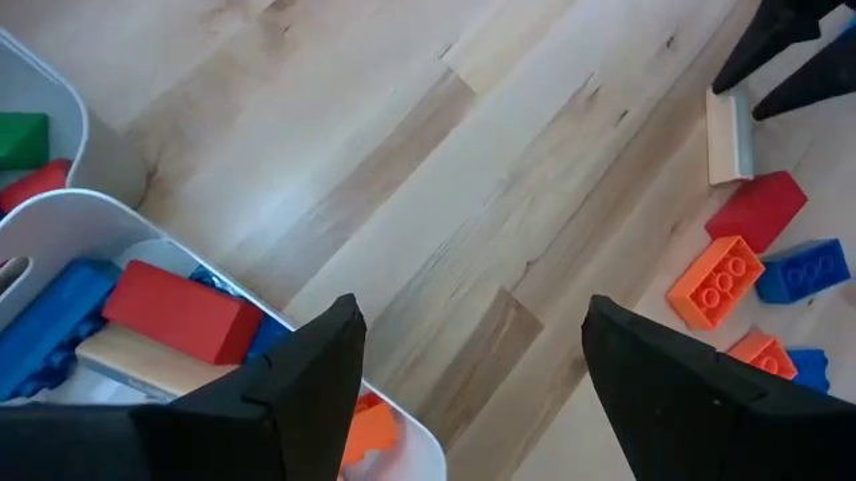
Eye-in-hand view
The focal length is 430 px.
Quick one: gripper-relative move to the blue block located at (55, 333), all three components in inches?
Shift 7.0 in left, 1.8 in down and 2.6 in forward.

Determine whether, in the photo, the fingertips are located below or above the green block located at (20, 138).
In the photo, the fingertips are below the green block located at (20, 138).

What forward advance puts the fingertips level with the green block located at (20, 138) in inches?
Approx. 4.4 in.

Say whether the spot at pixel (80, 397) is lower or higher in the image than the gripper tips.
The spot at pixel (80, 397) is lower in the image.

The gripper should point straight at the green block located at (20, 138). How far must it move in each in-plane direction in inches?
Adjust 8.2 in left and 1.3 in up.

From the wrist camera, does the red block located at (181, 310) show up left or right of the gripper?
The red block located at (181, 310)? left.

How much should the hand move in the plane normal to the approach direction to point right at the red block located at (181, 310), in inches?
To line the gripper up with the red block located at (181, 310) in its own frame, it should move 4.8 in left and 1.5 in down.

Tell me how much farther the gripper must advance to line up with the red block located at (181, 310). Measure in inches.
It's 2.9 in.

